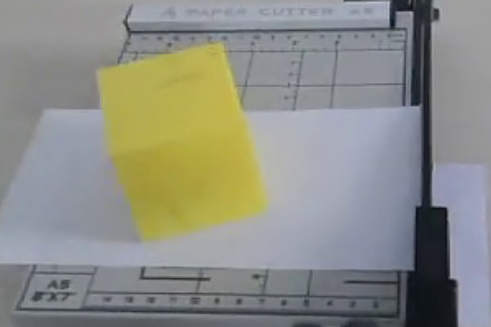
How wide must the gripper open to fit around the cube? Tell me briefly.

Looks like 5.8 cm.

Tell me how far it is between the paper located at column 459, row 185 and the cube located at column 182, row 152. Tell me briefly.

roughly 16.3 cm

What's the end-to-end length of the cube? Tell me briefly.

That's around 8.3 cm.

Hey, which is nearer the camera, the cube or the paper located at column 459, row 185? Tell me briefly.

The cube is nearer.

